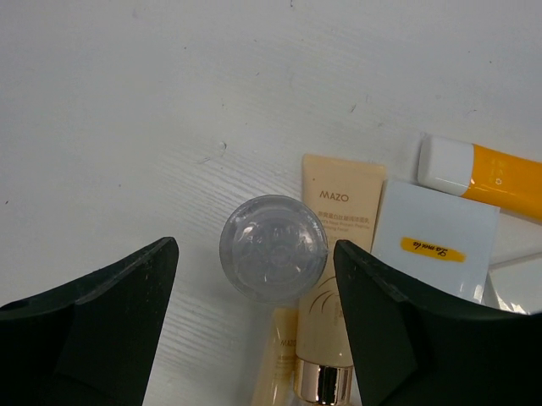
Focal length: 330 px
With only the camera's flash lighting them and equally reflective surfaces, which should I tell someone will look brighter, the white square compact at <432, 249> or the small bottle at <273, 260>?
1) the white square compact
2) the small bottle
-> 2
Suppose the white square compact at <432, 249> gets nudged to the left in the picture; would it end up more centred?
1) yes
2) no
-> 1
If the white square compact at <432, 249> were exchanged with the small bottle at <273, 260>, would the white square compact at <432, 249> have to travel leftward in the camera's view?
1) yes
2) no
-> 1
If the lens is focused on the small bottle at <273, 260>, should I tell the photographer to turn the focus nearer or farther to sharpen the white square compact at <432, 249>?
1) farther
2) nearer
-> 1
